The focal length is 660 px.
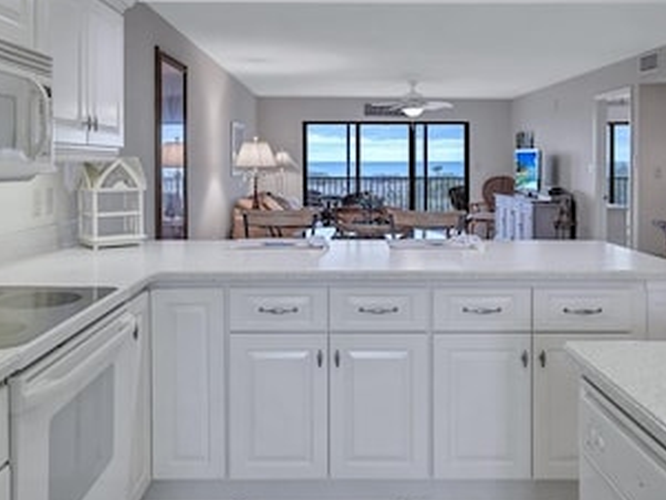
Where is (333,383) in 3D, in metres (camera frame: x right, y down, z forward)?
(0.00, 0.49, 2.58)

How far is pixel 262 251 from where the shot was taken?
3054 mm

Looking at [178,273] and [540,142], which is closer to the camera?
[178,273]

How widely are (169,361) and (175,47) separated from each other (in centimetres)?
305

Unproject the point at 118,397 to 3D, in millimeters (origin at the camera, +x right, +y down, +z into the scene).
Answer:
(-676, 452, 2151)

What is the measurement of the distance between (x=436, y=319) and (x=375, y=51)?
14.2 feet

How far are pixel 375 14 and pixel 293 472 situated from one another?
10.4ft

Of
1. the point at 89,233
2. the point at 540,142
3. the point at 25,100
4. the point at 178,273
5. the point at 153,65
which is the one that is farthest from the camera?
the point at 540,142

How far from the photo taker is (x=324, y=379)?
2575 mm

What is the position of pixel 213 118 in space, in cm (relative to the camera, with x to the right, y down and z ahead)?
(-122, -136, 660)

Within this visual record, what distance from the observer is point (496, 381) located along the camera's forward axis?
2562 millimetres

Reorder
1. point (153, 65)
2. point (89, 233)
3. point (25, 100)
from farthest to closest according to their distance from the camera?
point (153, 65) > point (89, 233) > point (25, 100)

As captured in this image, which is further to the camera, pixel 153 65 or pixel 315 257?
pixel 153 65

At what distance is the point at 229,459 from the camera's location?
8.60 feet

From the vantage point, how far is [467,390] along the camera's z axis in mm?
2571

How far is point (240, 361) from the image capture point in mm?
2565

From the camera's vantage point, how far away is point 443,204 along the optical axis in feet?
38.8

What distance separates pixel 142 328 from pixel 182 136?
2778 millimetres

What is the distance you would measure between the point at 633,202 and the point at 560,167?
2.35 metres

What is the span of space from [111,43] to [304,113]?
839 centimetres

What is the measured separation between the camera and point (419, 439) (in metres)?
2.60

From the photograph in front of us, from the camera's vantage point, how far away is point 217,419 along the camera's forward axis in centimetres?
260
